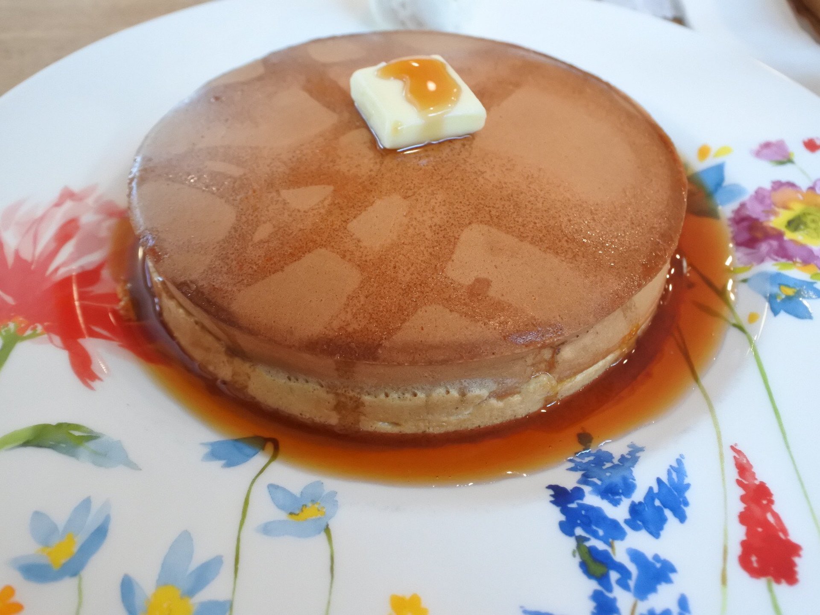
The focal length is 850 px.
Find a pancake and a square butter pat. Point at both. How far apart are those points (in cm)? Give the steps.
Pancake: at (408, 236), depth: about 18.7 cm
Square butter pat: at (408, 115), depth: about 20.1 cm
Gap across the image: about 3.0 cm
Depth gap = 20.1 - 18.7 = 1.4 cm
Straight-line distance = sqrt(gap across the image^2 + depth gap^2) = sqrt(3.0^2 + 1.4^2) = 3.3 cm
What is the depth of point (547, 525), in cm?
16.7
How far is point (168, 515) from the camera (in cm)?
16.4
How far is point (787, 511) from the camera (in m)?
0.164
